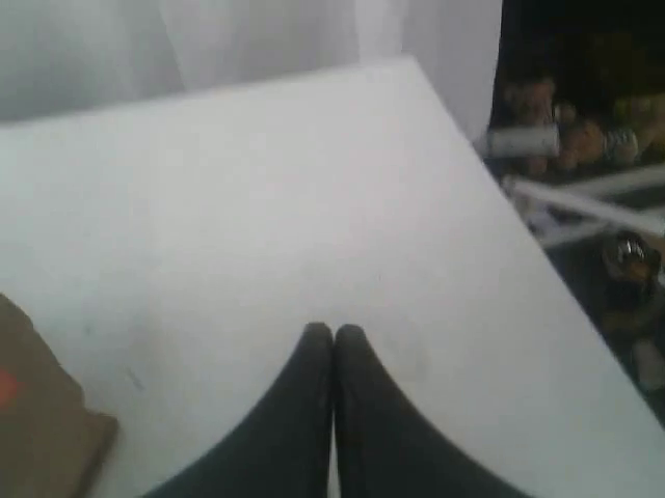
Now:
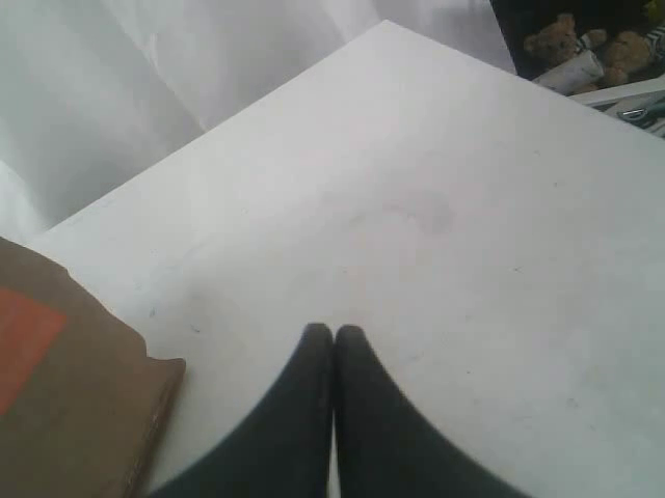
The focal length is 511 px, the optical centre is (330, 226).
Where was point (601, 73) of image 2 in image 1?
[557, 152]
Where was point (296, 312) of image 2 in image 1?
[253, 408]
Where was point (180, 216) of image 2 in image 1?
[139, 204]
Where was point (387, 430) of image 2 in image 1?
on the gripper
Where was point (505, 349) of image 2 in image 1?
out of view
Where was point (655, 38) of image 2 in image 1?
[612, 140]
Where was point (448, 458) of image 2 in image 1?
on the gripper
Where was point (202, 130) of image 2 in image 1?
[184, 88]
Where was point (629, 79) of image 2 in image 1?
[577, 169]
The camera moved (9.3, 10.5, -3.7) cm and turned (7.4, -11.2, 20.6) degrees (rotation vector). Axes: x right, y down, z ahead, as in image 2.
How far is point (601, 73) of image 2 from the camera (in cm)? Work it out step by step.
In image 1: (557, 152)
Lens distortion: small
Corrected for the turn = (557, 152) rotated by (-7.4, 11.2, -20.6) degrees = (647, 113)
Shift in x = 647 - 601 = 46 px
Pixels from centre = 647 - 330 = 317 px
Depth = (focal length * move right - pixels from centre * move ahead) / shift = (511 * 9.3 - 317 * (-3.7)) / 46 = (4752.3 - (-1172.9)) / 46 = 5925.2 / 46 = 128.8 cm
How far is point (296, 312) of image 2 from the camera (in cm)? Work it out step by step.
In image 1: (253, 408)
Lens distortion: small
Corrected for the turn = (253, 408) rotated by (-7.4, 11.2, -20.6) degrees = (435, 484)
Shift in y = 484 - 312 = 172 px
Pixels from centre = 484 - 226 = 258 px
Depth = (focal length * move down - pixels from centre * move ahead) / shift = (511 * 10.5 - 258 * (-3.7)) / 172 = (5365.5 - (-954.6)) / 172 = 6320.1 / 172 = 36.7 cm
